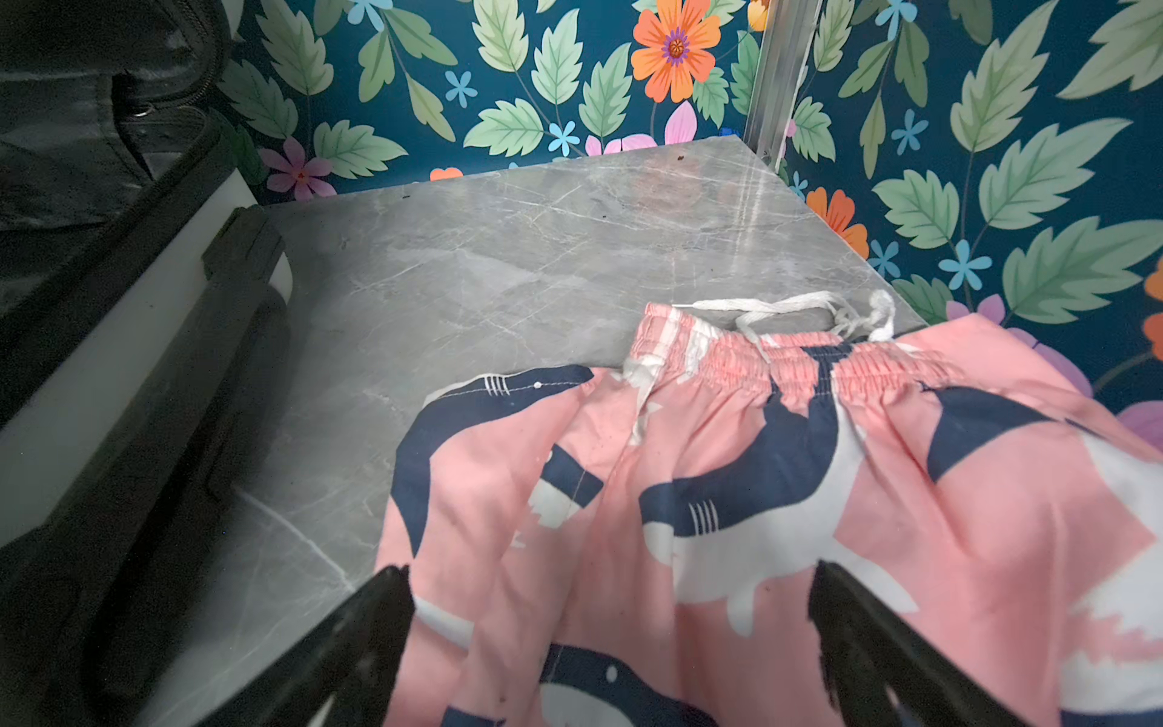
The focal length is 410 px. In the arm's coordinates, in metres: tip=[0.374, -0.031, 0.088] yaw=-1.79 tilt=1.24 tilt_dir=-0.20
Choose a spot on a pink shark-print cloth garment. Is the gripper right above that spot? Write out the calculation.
Pink shark-print cloth garment: at (619, 513)
Where the gripper would land: (613, 644)
Error right in the picture ≈ 0.004 m
Error up in the picture ≈ 0.038 m
Picture right, in the arm's axes = (cos(yaw), sin(yaw)) = (cos(-1.79), sin(-1.79)) = (-0.217, -0.976)
Picture up, in the arm's axes = (-sin(yaw), cos(yaw)) = (0.976, -0.217)
Move = error right × picture right + error up × picture up = 0.004 × (-0.217, -0.976) + 0.038 × (0.976, -0.217) = (0.036, -0.012) m
New position = tip + move = (0.374, -0.031) + (0.036, -0.012) = (0.410, -0.043) m
Distance to move = √(0.036² + (-0.012)²) = 0.038 m
Lined up (within 0.02 m)? 0.038 ≥ 0.02, so no
